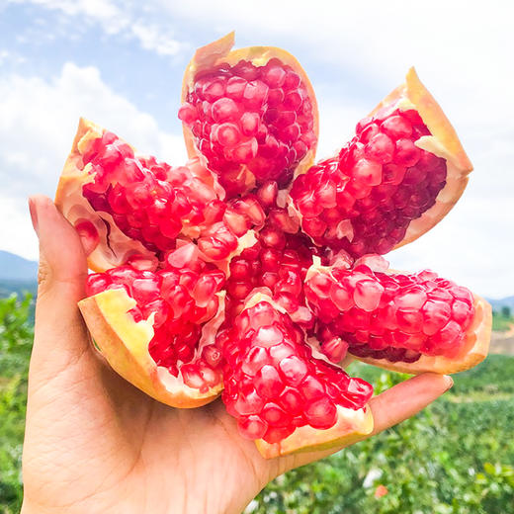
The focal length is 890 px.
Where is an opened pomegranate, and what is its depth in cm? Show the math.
Location: (270, 250)
Edge pixels: (56, 194), (489, 309)
Size in pixels = √((489 - 56)² + (309 - 194)²) = 448 px
Real size ≈ 16.0 cm
Depth = focal length × real size / size in pixels = 890 × 16.0 / 448 = 31.8 cm
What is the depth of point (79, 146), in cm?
30.7
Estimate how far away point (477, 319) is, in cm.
32.2
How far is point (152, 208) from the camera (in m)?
0.312
